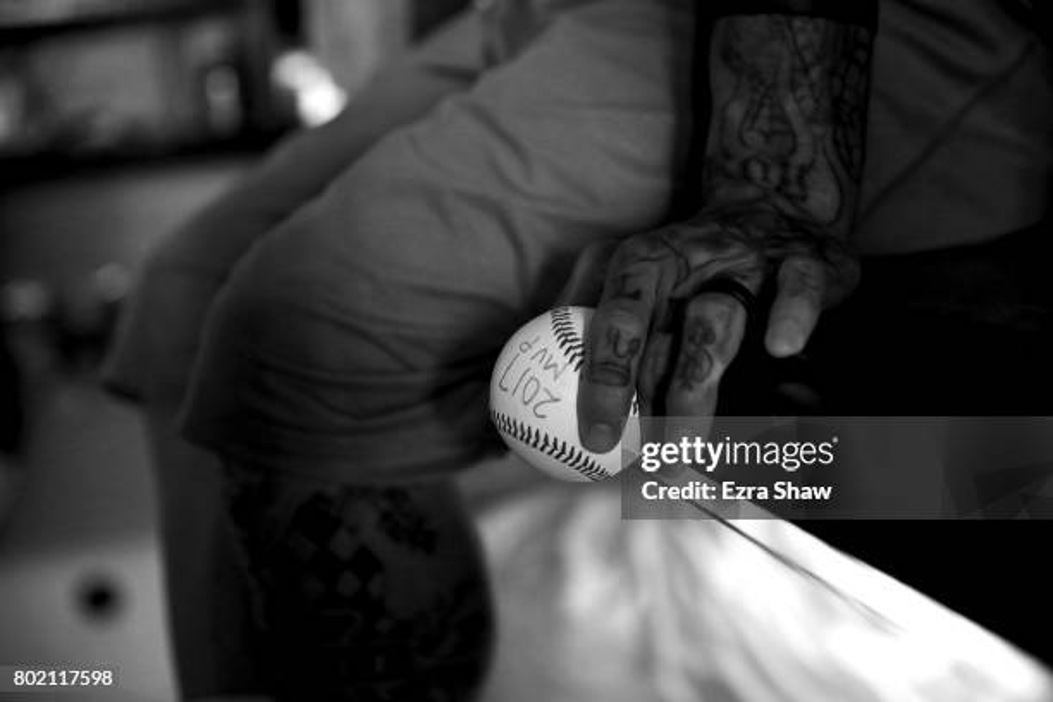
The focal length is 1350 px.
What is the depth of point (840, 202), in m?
0.606
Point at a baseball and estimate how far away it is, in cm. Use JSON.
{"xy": [549, 398], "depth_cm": 56.5}
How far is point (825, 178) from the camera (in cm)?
60.6
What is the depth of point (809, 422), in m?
0.526
